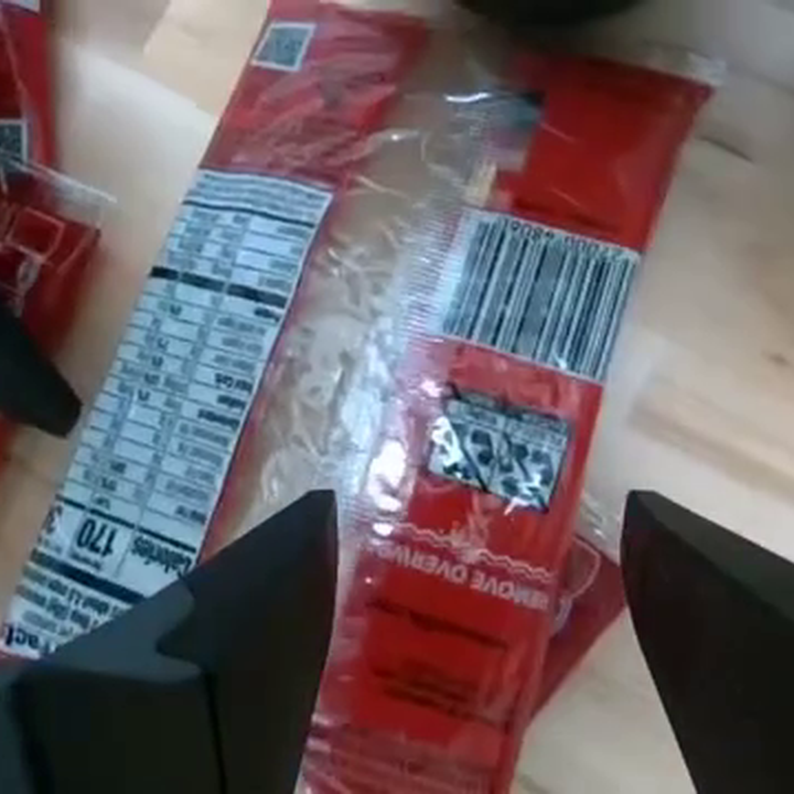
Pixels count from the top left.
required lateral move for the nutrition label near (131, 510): left
